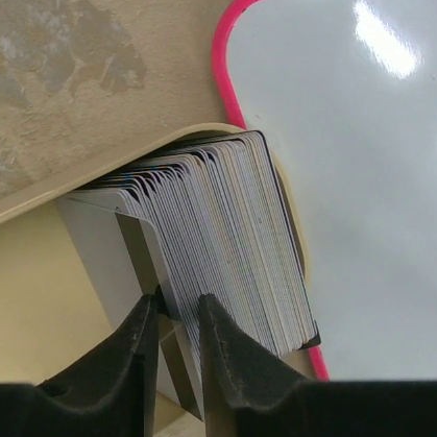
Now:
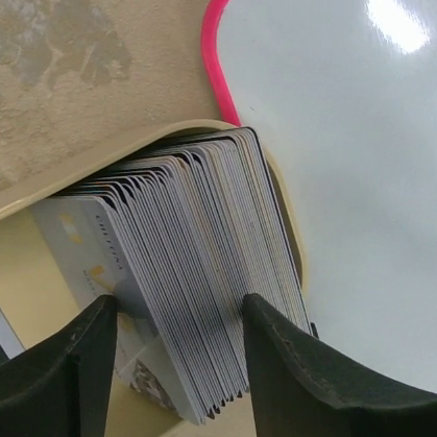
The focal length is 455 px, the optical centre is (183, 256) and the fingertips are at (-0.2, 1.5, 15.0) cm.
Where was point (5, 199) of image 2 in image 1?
[32, 193]
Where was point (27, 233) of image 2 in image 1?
[51, 223]
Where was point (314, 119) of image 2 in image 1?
[314, 128]
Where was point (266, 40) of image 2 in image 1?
[270, 54]
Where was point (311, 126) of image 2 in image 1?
[311, 135]
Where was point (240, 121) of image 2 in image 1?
[247, 127]
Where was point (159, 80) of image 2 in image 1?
[171, 90]
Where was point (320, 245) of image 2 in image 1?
[321, 247]
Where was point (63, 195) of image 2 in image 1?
[87, 189]
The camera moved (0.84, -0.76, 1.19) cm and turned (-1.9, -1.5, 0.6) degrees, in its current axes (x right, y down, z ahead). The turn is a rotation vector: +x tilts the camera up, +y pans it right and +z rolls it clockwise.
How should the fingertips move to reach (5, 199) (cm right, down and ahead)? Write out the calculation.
Match in image 1: (32, 193)
Lens distortion: small
Without the rotation = (32, 193) rotated by (1.9, 1.5, -0.6) degrees = (44, 180)
Disparity in x = 44 - 5 = 39 px
Pixels from centre = 44 - 183 = -139 px
Depth = (focal length * move right - pixels from centre * move ahead) / disparity = (455 * 0.84 - (-139) * 1.19) / 39 = (382.2 - (-165.41)) / 39 = 547.61 / 39 = 14.0 cm
Right of the camera = (x - centre x) * depth / focal length = (5 - 183) * 14.0 / 455 = -5.5 cm
Down from the camera = (y - centre y) * depth / focal length = (199 - 256) * 14.0 / 455 = -1.8 cm
Offset = (right, down, depth) - fingertips = (-5.5, -1.8, 14.0) - (-0.2, 1.5, 15.0) = (-5.3, -3.3, -1.0) cm
Between the fingers? no
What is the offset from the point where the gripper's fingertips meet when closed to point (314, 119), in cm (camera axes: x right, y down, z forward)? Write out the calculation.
Match in image 1: (314, 128)
Lens distortion: small
Without the rotation = (314, 128) rotated by (1.9, 1.5, -0.6) degrees = (327, 109)
Disparity in x = 327 - 314 = 13 px
Pixels from centre = 327 - 183 = 144 px
Depth = (focal length * move right - pixels from centre * move ahead) / disparity = (455 * 0.84 - 144 * 1.19) / 13 = (382.2 - 171.36) / 13 = 210.84 / 13 = 16.2 cm
Right of the camera = (x - centre x) * depth / focal length = (314 - 183) * 16.2 / 455 = 4.7 cm
Down from the camera = (y - centre y) * depth / focal length = (119 - 256) * 16.2 / 455 = -4.9 cm
Offset = (right, down, depth) - fingertips = (4.7, -4.9, 16.2) - (-0.2, 1.5, 15.0) = (4.9, -6.4, 1.2) cm
Between the fingers? no
